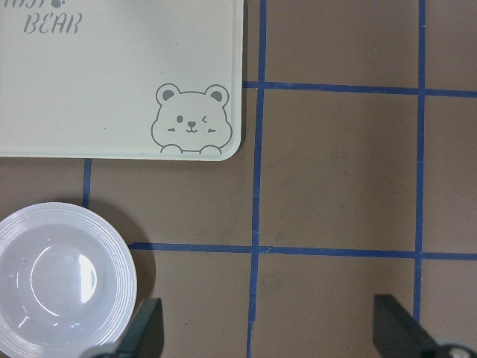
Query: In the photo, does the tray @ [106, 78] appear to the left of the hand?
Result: Yes
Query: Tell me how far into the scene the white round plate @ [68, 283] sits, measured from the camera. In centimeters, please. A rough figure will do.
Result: Approximately 49 centimetres
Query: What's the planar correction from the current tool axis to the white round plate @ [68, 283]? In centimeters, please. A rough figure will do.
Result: Left 26 centimetres; down 13 centimetres
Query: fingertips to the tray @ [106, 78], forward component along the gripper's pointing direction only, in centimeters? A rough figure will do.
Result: Approximately 36 centimetres
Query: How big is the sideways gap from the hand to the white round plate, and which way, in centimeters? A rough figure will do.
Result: Left 26 centimetres
